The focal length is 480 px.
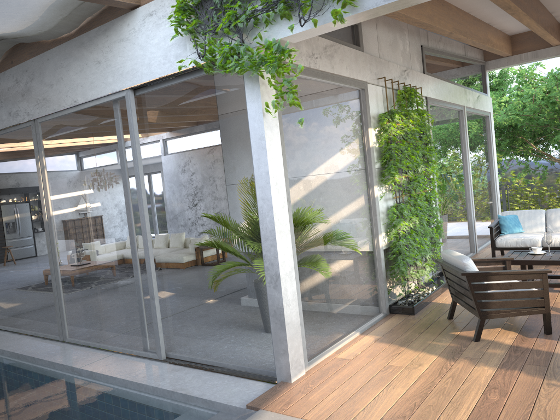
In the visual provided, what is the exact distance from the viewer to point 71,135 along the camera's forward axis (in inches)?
213

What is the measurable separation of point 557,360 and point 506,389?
70 cm

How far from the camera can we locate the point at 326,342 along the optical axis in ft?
14.8

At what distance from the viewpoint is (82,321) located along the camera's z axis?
18.7ft

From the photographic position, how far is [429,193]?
21.1 feet

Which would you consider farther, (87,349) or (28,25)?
(87,349)

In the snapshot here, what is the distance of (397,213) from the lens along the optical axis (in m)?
5.53

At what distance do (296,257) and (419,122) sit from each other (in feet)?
10.5

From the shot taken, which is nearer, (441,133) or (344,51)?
(344,51)

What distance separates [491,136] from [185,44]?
796 centimetres

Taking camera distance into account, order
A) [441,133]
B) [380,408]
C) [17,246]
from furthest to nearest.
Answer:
[441,133], [17,246], [380,408]

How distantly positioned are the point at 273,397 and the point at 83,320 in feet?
9.80

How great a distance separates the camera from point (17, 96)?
19.6ft

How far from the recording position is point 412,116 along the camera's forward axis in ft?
19.6

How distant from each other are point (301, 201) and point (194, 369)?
1.88 metres

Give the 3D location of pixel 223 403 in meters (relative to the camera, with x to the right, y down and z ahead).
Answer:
(-0.44, 1.51, 3.78)

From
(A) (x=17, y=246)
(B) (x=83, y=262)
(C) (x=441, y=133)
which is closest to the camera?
(B) (x=83, y=262)

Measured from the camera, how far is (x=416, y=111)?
6323 mm

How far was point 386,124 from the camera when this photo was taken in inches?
214

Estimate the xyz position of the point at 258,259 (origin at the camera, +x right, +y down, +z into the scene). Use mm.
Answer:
(-180, 422, 4135)

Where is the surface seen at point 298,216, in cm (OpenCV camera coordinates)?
(17, 6, 426)

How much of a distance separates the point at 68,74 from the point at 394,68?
12.6ft
